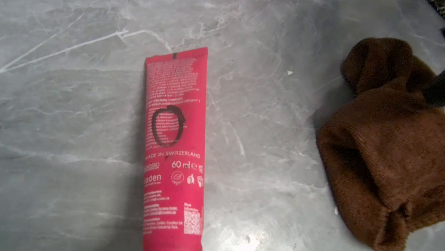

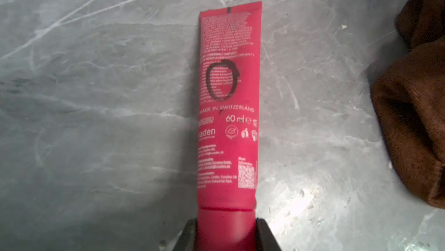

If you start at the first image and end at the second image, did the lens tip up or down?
down

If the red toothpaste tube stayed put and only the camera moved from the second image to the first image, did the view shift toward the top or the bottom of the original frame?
the top

